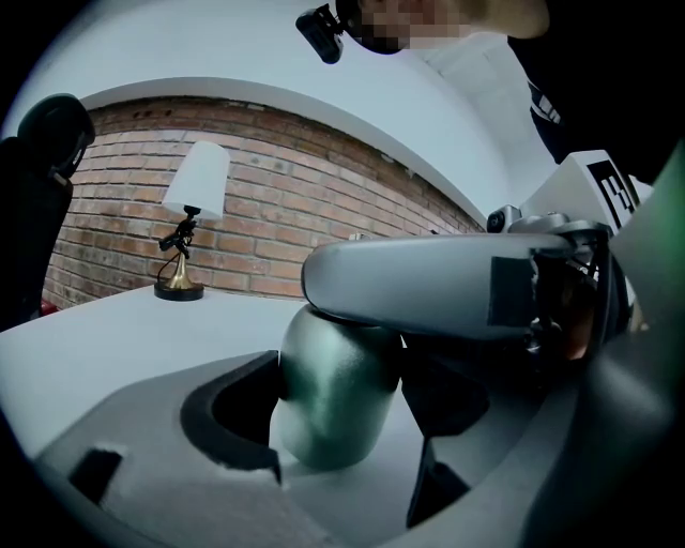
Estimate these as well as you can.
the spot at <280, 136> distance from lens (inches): 18
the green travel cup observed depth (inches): 3
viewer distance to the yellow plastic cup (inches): Can't see any yellow plastic cup
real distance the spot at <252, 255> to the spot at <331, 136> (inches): 22
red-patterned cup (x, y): Not in view
